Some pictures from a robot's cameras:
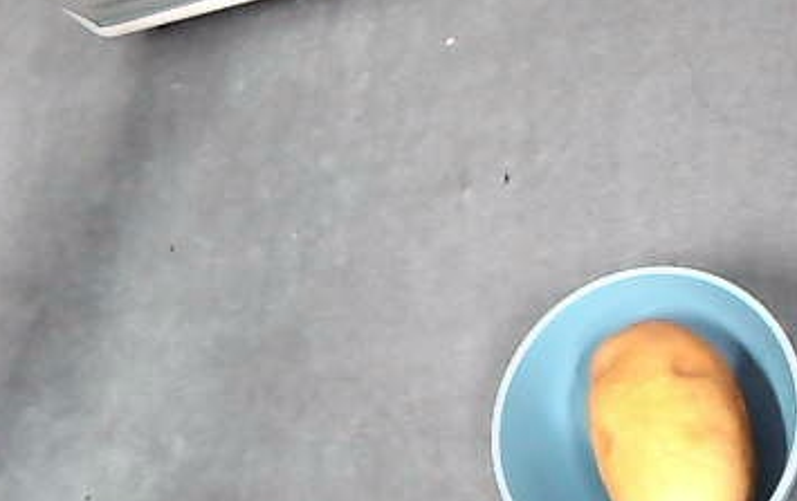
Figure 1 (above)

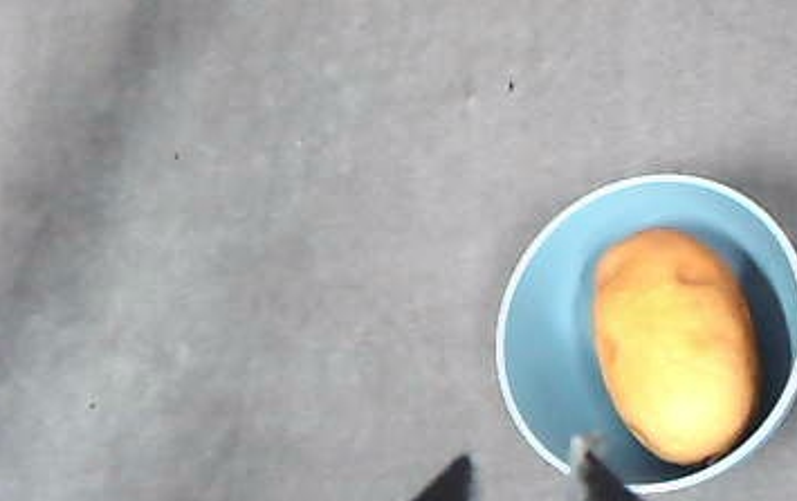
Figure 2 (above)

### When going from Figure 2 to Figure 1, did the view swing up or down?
Up.

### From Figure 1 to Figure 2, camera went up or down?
Down.

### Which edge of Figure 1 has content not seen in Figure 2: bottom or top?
Top.

